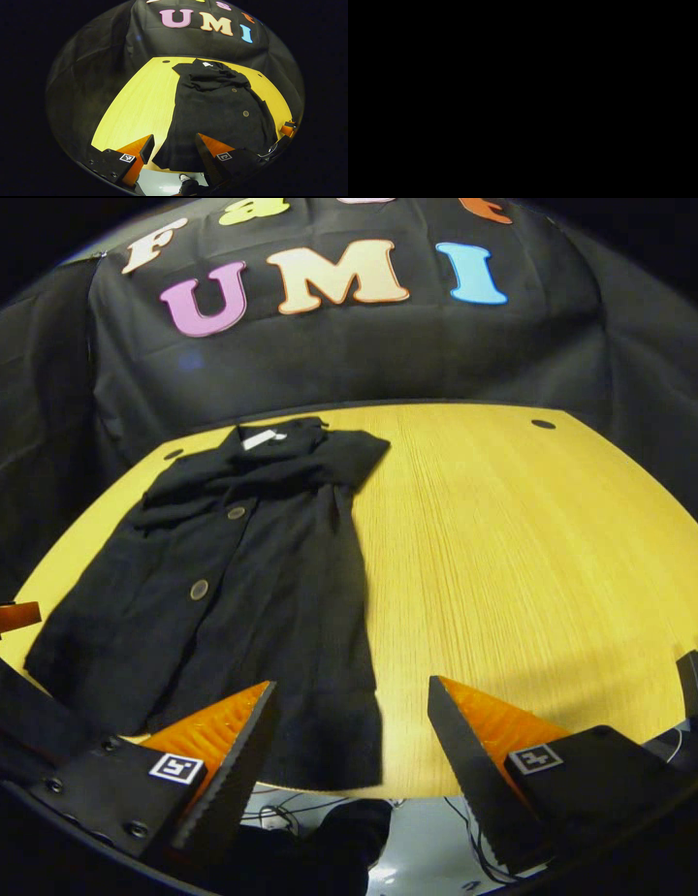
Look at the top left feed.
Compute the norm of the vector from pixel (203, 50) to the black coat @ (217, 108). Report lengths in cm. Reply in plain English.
A string stretched from pixel (203, 50) to the black coat @ (217, 108) would measure 74.6 centimetres.
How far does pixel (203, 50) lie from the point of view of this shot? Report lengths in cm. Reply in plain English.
The z-distance from the camera to pixel (203, 50) is 68.2 centimetres.
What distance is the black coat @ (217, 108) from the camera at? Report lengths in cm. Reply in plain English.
By my estimate, the black coat @ (217, 108) is 22.3 centimetres from the camera.
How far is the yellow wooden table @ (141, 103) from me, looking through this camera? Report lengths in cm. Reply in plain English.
The image puts the yellow wooden table @ (141, 103) at a depth of 25.3 centimetres.
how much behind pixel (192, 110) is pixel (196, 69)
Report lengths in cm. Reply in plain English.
The extra depth of pixel (196, 69) over pixel (192, 110) is 18.1 centimetres.
